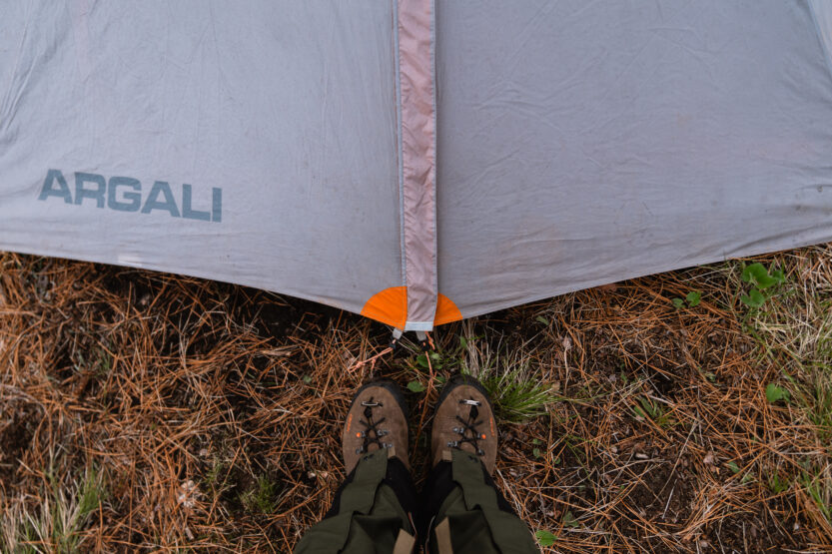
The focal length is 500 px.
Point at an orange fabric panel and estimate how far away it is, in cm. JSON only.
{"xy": [398, 307], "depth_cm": 77.6}
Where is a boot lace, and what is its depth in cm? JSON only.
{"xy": [469, 429], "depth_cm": 88.2}
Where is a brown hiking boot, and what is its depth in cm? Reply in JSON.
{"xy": [376, 423], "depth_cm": 87.6}
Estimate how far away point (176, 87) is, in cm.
74.4
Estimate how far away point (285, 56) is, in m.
0.724
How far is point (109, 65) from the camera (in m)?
0.752
